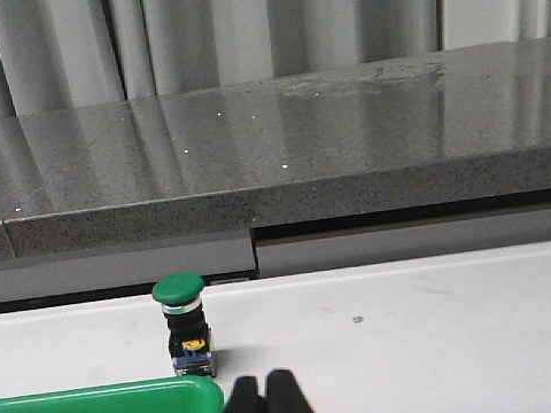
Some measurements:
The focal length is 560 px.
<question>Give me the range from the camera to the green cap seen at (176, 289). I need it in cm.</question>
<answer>I'd estimate 40.3 cm.</answer>
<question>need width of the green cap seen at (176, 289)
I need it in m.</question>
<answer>Close to 0.035 m.</answer>
